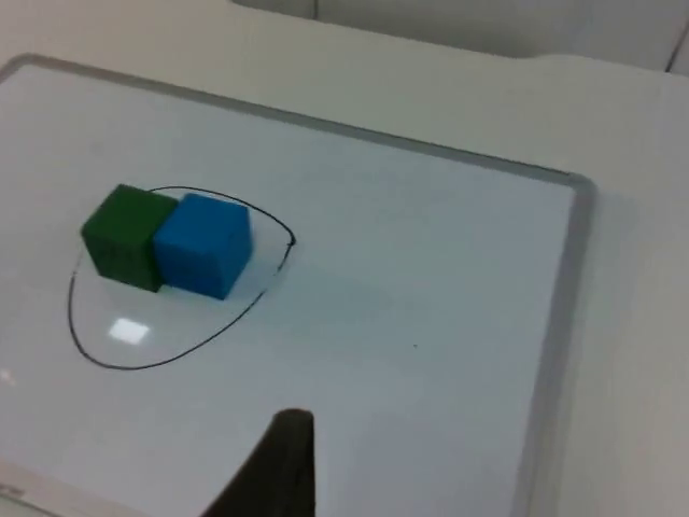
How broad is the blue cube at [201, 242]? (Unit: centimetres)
Looks like 7.1cm.

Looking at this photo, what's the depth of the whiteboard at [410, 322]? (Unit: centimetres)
It's about 46.6cm away.

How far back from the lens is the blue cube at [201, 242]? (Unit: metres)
The blue cube at [201, 242] sits about 0.444m away.

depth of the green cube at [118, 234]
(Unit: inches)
Roughly 17.6in from the viewpoint.

